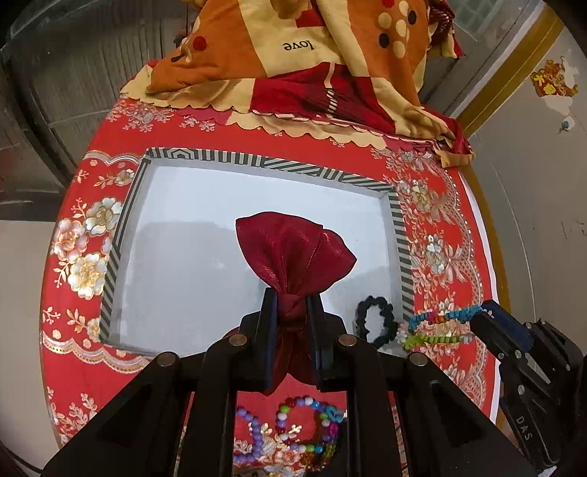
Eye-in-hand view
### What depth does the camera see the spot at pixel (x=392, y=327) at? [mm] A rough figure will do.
Roughly 248 mm.

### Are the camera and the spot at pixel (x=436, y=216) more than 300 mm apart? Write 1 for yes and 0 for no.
1

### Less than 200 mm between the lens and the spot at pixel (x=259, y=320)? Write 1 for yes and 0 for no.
1

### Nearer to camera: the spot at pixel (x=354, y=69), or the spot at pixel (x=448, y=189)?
The spot at pixel (x=354, y=69).

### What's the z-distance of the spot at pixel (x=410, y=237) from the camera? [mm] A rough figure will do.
Roughly 322 mm.

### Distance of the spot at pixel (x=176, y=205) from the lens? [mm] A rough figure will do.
Roughly 249 mm.

